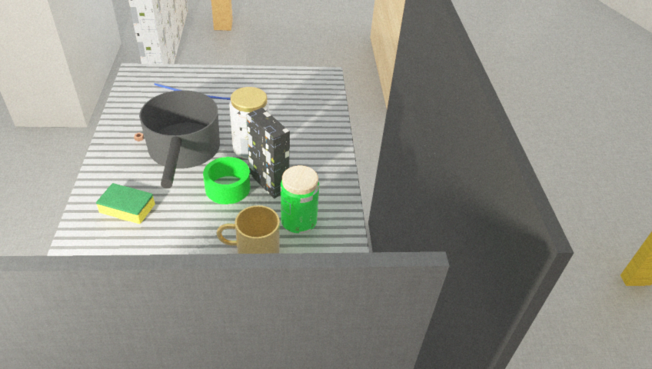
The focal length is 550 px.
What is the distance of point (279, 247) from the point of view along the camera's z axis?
1062mm

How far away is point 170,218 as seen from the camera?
43.73 inches

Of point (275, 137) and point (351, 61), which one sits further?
point (351, 61)

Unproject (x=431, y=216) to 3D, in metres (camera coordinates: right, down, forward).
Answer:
(0.230, 0.069, 1.185)

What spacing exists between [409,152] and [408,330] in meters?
0.757

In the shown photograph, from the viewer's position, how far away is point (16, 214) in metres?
1.978

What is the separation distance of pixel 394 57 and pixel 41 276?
6.675 ft

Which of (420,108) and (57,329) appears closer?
(57,329)

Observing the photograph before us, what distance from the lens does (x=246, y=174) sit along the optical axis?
114.7 cm

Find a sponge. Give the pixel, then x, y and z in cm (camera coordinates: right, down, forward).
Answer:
(125,203), at (-40.0, 3.8, 109.0)

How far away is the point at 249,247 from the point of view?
39.29 inches

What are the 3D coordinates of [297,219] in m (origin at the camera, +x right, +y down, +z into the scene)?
(-0.055, 0.068, 1.065)

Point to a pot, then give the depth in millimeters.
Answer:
(180, 121), 1323 millimeters

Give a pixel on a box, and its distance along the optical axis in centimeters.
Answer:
(267, 150), 109.2 centimeters

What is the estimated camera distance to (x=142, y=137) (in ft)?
4.186

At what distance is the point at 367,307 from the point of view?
647 mm

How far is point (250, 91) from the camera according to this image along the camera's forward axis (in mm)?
1190

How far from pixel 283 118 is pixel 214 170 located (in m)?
0.269

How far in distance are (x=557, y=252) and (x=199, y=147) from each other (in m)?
0.796

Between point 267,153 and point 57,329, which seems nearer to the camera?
point 57,329
